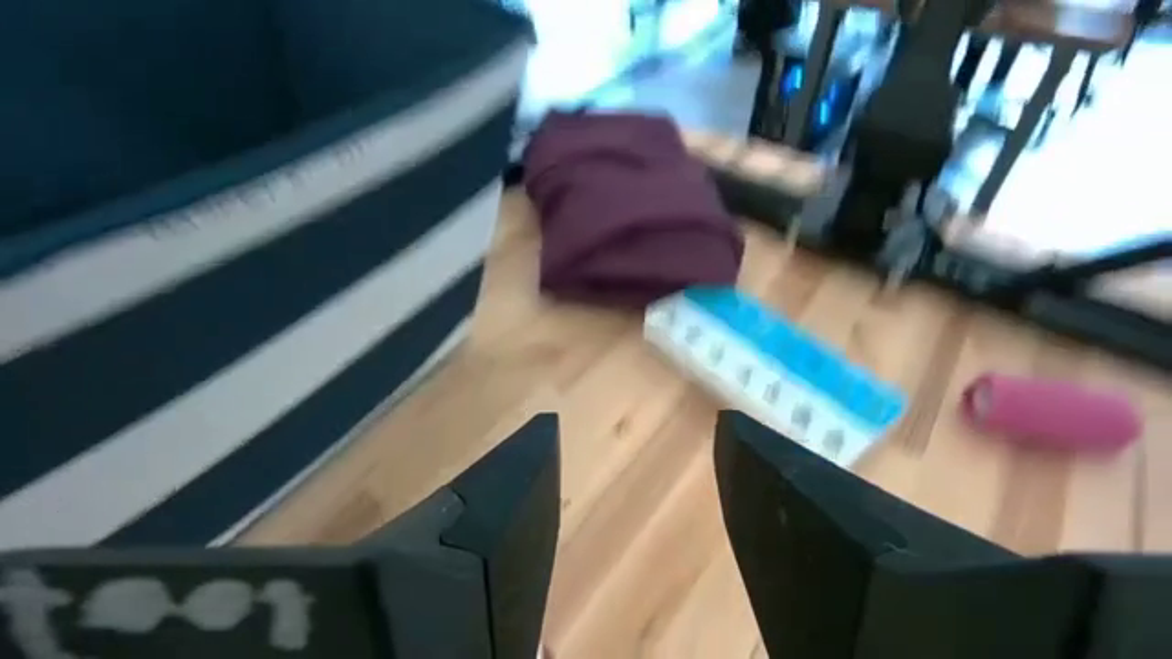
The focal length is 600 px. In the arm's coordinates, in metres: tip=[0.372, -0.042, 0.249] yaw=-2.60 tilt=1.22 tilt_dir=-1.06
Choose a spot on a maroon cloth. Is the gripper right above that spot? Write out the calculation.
Maroon cloth: at (623, 202)
Going straight down, the gripper lands: below the image
Error right in the image ≈ 0.031 m
Error up in the image ≈ 0.403 m
Image right, in the arm's axes = (cos(yaw), sin(yaw)) = (cos(-2.60), sin(-2.60)) = (-0.857, -0.516)
Image up, in the arm's axes = (-sin(yaw), cos(yaw)) = (0.516, -0.857)
Move = error right × image right + error up × image up = 0.031 × (-0.857, -0.516) + 0.403 × (0.516, -0.857) = (0.181, -0.361) m
Goal = tip + move = (0.372, -0.042) + (0.181, -0.361) = (0.553, -0.403) m
Distance to move = √(0.181² + (-0.361)²) = 0.404 m
Lined up (within 0.02 m)? 0.404 ≥ 0.02, so no
